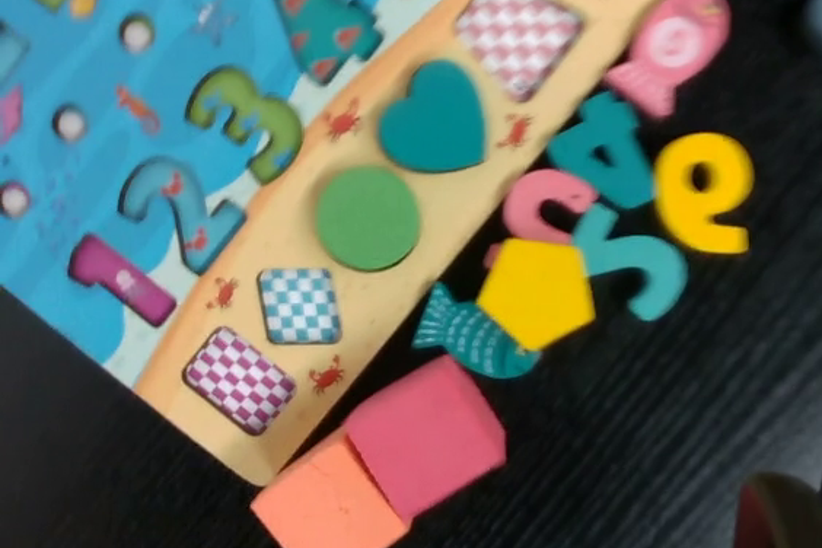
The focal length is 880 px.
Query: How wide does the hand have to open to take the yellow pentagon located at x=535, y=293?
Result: Roughly 1.4 in.
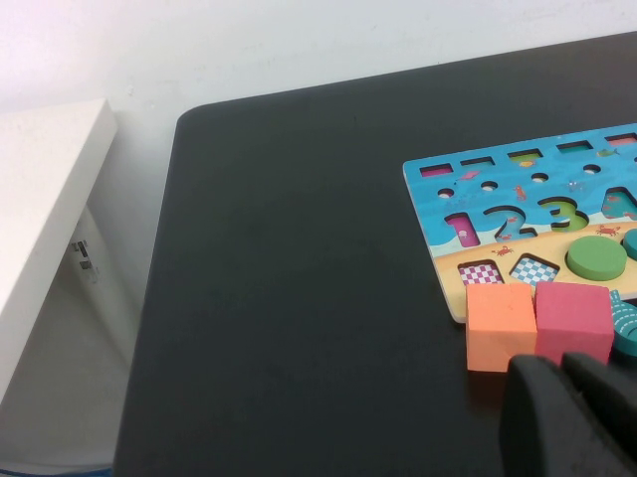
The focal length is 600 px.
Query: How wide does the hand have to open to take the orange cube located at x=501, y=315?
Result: Roughly 1.4 in.
